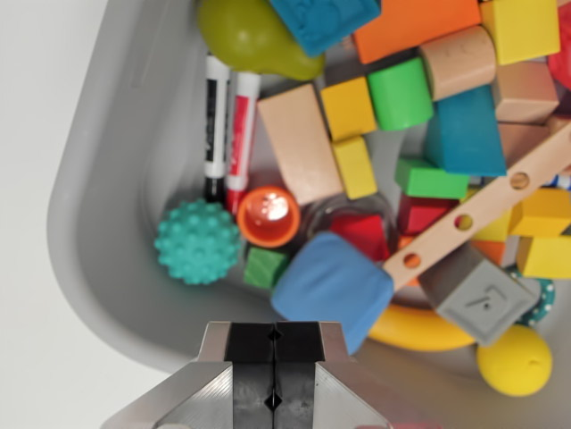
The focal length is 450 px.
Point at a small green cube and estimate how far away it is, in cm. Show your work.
Position in the image: (419, 179)
Edge pixels: (395, 175), (469, 183)
Span in the image = sqrt((469 - 395)^2 + (183 - 175)^2) = 74 px
Real span: about 5.8 cm
Depth = focal length * real span / span in the image = 450 * 5.8 / 74 = 35.3 cm
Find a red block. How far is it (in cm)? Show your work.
Position in the image: (363, 231)
Edge pixels: (344, 215), (387, 246)
Span in the image = sqrt((387 - 344)^2 + (246 - 215)^2) = 53 px
Real span: about 4.4 cm
Depth = focal length * real span / span in the image = 450 * 4.4 / 53 = 37.4 cm
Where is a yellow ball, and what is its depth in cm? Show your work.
Position in the image: (516, 364)
Edge pixels: (487, 382), (547, 345)
Span in the image = sqrt((547 - 487)^2 + (382 - 345)^2) = 70 px
Real span: about 6.1 cm
Depth = focal length * real span / span in the image = 450 * 6.1 / 70 = 39.2 cm
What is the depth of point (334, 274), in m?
0.338
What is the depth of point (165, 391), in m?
0.084
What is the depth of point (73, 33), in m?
0.353
